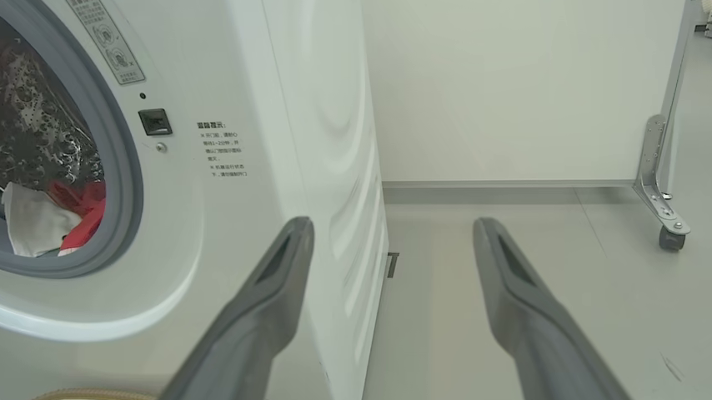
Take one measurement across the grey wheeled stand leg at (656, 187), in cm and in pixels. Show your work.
Physical size ~ 27.0 cm
Endpoints: (645, 132), (670, 250)
Size in the image = sqrt((670 - 645)**2 + (250 - 132)**2) = 121 px
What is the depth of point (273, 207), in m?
0.34
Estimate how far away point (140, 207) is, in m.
0.39
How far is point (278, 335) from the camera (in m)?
0.09
